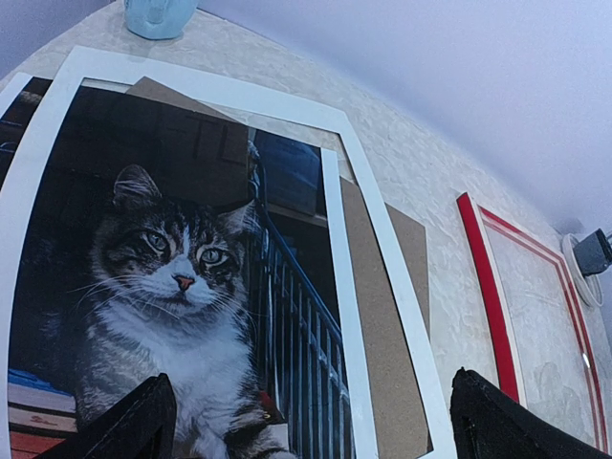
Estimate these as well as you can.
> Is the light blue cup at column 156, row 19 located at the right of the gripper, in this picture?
Nope.
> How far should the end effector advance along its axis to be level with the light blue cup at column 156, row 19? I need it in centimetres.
26.1
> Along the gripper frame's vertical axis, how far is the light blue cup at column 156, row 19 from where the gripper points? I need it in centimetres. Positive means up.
15.6
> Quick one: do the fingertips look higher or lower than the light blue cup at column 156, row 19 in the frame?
Lower.
